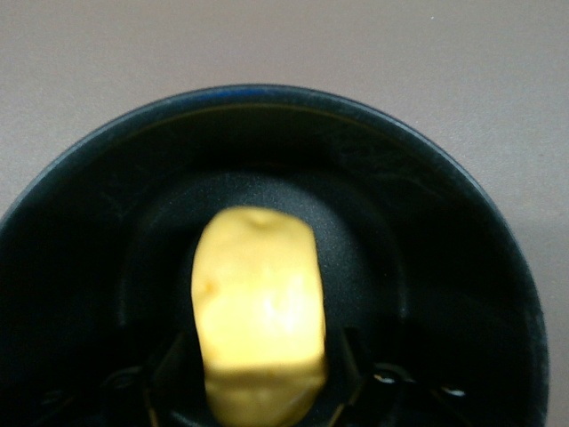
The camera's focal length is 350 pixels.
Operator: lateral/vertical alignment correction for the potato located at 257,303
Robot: Left by 1 millimetre, up by 29 millimetres
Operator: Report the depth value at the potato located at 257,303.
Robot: Around 132 millimetres
